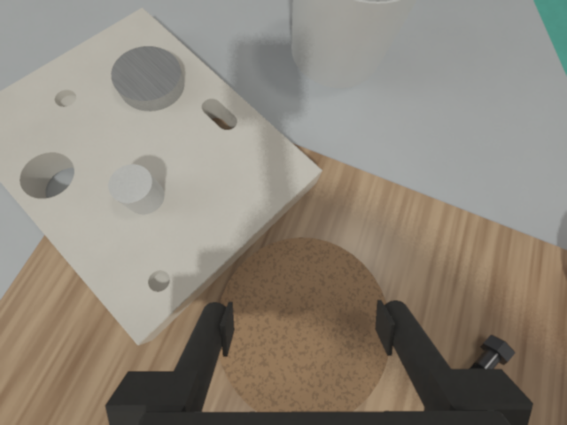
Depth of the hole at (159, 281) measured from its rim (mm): 7
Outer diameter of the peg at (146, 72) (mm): 38
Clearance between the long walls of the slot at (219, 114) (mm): 12
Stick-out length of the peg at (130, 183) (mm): 19
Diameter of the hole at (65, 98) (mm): 12
